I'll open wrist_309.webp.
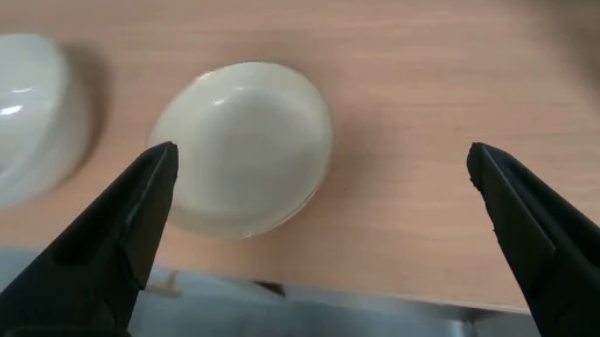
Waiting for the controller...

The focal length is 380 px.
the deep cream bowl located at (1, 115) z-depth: 34.1 cm.
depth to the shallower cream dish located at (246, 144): 30.1 cm.
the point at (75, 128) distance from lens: 29.0 cm.
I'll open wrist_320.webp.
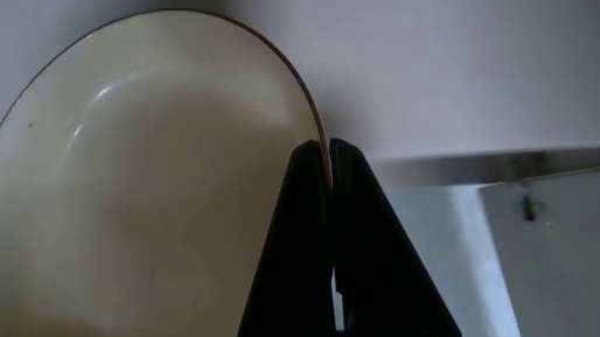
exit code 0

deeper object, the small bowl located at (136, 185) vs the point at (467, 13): The point at (467, 13).
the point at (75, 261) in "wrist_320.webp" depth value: 16.1 cm.
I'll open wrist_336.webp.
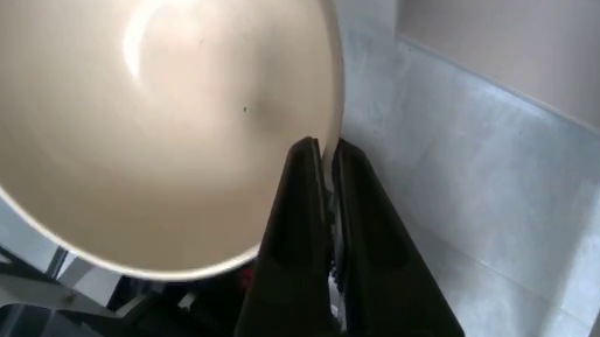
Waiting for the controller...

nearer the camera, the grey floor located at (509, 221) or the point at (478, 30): The point at (478, 30).
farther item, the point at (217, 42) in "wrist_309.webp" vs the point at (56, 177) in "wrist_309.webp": The point at (217, 42) in "wrist_309.webp".
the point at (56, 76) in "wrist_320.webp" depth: 16.4 cm.
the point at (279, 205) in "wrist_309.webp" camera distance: 26.8 cm.
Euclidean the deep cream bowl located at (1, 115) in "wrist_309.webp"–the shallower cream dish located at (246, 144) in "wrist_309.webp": 23.3 cm.
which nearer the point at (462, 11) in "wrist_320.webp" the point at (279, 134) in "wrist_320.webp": The point at (279, 134) in "wrist_320.webp".
